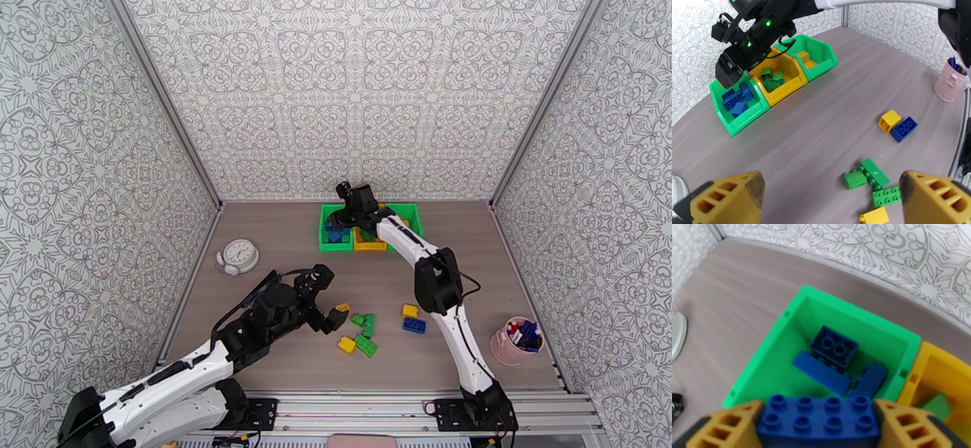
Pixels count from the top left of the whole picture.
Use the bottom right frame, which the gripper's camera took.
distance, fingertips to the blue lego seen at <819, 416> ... 0.7 in.
